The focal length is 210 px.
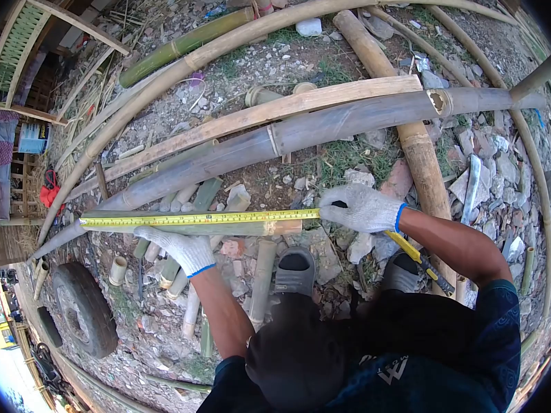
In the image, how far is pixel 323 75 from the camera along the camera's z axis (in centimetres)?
54.4

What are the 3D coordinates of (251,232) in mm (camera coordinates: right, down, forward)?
(-42, 45, 370)

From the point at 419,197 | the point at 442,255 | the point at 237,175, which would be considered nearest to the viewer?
the point at 442,255

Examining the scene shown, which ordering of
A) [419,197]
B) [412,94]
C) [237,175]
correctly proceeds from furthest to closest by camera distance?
[237,175] > [419,197] > [412,94]

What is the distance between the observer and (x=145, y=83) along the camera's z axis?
0.665 m

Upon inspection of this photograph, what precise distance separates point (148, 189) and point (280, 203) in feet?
1.215

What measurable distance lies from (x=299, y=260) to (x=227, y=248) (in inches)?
7.86

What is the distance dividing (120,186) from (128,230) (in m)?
0.532

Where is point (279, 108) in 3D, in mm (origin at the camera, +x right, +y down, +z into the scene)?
(13, -247, 493)

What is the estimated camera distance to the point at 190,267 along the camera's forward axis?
34.5cm

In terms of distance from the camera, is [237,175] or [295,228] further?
[237,175]

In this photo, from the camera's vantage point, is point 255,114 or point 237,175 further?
point 237,175

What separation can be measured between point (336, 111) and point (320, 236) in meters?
0.321

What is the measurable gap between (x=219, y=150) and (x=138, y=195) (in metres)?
0.283

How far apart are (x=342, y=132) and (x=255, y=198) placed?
30.5 centimetres

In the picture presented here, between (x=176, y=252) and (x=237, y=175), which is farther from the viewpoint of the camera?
(x=237, y=175)

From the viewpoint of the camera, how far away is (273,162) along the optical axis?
1.935ft

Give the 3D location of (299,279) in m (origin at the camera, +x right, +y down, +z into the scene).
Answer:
(0.062, 0.187, 0.517)

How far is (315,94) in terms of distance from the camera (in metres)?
0.464

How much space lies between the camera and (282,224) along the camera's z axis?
381mm

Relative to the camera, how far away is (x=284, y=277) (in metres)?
0.533

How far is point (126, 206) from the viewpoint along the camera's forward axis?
52.5 cm

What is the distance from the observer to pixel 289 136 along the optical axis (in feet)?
1.386
